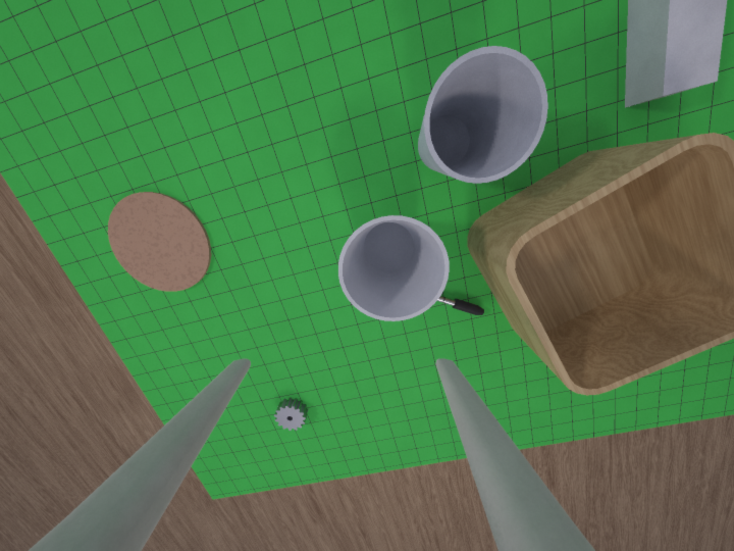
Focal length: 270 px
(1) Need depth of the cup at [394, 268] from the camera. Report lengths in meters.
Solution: Approx. 0.282 m.
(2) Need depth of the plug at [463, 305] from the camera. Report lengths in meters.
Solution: Approx. 0.285 m.
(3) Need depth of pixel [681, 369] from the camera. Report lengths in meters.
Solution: Approx. 0.313 m.
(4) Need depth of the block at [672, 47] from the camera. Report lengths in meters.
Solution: Approx. 0.193 m.
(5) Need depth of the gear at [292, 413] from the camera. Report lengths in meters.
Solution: Approx. 0.335 m.
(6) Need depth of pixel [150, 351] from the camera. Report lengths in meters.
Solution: Approx. 0.330 m.
